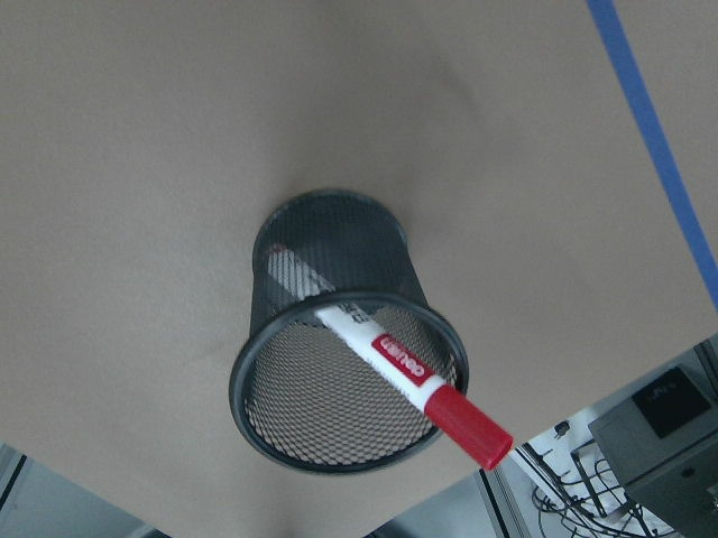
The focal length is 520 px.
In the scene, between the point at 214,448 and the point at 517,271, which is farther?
the point at 214,448

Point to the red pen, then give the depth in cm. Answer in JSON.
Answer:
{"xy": [388, 356], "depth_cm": 21.2}

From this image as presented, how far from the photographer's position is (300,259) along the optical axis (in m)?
0.213

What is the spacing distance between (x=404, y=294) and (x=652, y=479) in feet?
4.850

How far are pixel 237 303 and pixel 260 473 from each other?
14.7 cm

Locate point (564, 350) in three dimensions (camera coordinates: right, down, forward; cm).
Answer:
(13.7, 5.3, 34.6)

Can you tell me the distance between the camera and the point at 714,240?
1.031 feet

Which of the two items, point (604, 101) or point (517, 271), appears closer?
point (604, 101)

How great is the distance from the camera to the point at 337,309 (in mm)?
227

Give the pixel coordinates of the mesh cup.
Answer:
(293,259)

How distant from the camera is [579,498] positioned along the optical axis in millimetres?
1688

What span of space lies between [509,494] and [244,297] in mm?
980

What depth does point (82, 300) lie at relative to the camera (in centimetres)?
28.1

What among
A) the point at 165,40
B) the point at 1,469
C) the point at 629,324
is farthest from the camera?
the point at 1,469

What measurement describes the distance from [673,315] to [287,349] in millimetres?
254

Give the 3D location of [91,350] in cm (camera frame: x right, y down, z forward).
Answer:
(-15.3, 4.5, 29.8)

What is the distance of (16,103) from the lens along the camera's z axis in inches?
8.74

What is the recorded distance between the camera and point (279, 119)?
0.791ft

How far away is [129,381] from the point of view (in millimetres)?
314
